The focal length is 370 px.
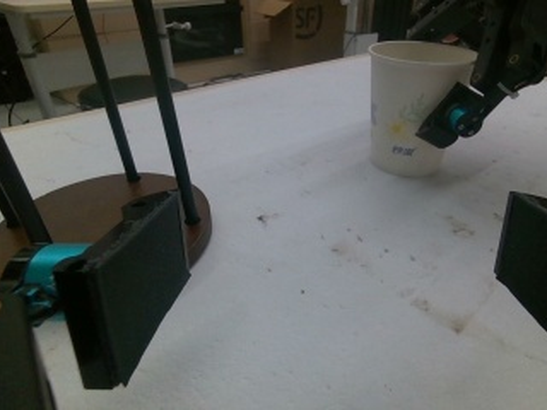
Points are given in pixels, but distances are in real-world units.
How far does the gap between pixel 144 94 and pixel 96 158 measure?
0.894 metres

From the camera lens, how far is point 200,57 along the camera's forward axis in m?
2.675

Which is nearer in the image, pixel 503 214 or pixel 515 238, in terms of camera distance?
pixel 515 238

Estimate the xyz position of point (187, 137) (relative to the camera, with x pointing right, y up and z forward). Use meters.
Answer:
(-0.072, 0.057, 0.323)

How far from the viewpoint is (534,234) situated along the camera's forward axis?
79mm

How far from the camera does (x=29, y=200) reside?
0.140 metres

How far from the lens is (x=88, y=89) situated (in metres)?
1.168

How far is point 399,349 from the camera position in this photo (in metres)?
0.144

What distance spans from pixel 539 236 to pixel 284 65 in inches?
107.62

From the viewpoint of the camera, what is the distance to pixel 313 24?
247.6 centimetres

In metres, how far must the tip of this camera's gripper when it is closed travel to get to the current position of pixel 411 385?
0.069

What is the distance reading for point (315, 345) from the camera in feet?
0.484

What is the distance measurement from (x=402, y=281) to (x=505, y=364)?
54mm

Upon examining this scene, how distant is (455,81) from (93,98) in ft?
3.580

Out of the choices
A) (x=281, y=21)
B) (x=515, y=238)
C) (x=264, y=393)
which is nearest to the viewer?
(x=515, y=238)

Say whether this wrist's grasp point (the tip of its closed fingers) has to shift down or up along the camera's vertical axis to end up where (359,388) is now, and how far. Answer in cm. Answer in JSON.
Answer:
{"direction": "down", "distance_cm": 5.9}

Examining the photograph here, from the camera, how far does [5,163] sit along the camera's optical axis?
0.130 metres

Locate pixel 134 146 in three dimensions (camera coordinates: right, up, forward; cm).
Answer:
(-11.1, 4.7, 31.0)

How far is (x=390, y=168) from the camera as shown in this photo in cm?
26.3

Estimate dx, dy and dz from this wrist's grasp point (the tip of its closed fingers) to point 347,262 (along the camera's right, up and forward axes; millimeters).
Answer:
(18, -22, 76)

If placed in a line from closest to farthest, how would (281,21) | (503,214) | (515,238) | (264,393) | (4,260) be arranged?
1. (515,238)
2. (264,393)
3. (4,260)
4. (503,214)
5. (281,21)

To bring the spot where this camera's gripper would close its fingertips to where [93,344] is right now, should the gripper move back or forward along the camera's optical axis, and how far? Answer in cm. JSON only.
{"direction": "back", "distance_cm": 4.6}

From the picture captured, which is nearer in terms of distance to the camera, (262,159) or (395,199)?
(395,199)

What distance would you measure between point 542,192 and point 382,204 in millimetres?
117

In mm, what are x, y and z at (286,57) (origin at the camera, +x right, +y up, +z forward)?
(94, 1027, 2578)

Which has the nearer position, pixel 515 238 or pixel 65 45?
pixel 515 238

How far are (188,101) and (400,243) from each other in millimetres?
286
